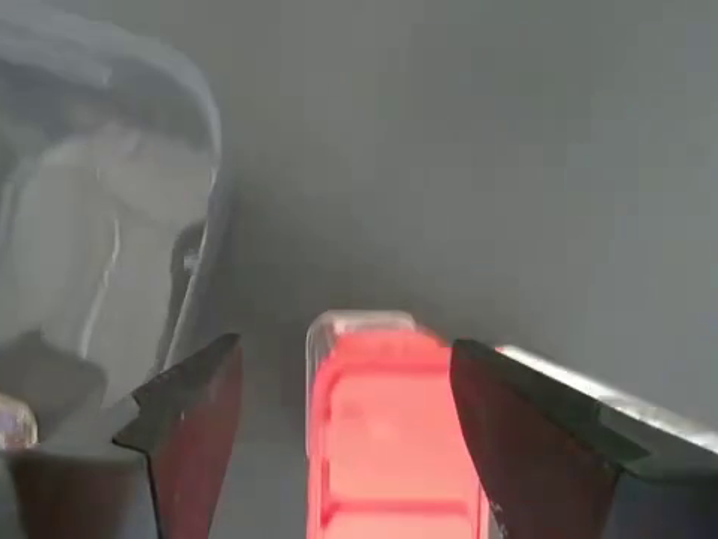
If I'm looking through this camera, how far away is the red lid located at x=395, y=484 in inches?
approx. 4.8 inches
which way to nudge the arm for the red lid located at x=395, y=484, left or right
right
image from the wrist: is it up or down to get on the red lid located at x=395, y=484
down
